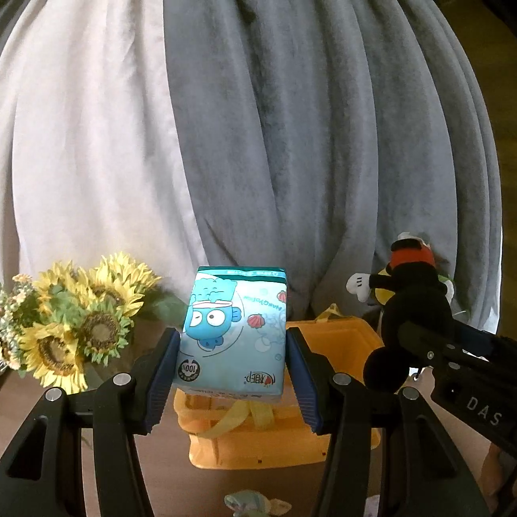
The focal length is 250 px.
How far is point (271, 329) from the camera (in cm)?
11.1
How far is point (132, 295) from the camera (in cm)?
30.7
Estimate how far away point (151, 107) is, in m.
0.35
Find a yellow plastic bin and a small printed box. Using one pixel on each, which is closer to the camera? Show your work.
Yellow plastic bin: at (233, 435), depth: about 24.0 cm
Small printed box: at (233, 336), depth: about 10.9 cm
Comparison: 10.9 < 24.0
Closer: small printed box
